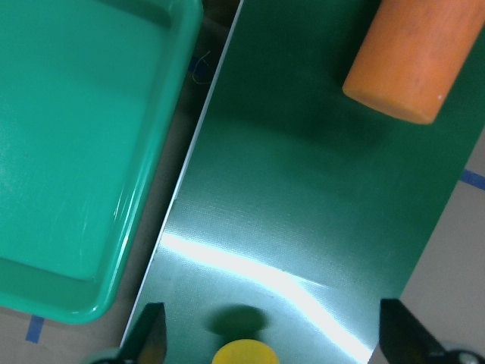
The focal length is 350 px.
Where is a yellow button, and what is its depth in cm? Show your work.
Location: (239, 352)
Edges: (218, 351), (273, 351)
Span in the image = 273 − 218 = 55 px
Real span ≈ 3.1 cm
Distance from the camera = focal length × real span / span in the image = 350 × 3.1 / 55 = 19.7 cm
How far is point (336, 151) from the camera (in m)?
0.193
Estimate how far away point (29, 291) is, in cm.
25.0
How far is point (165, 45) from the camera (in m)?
0.237
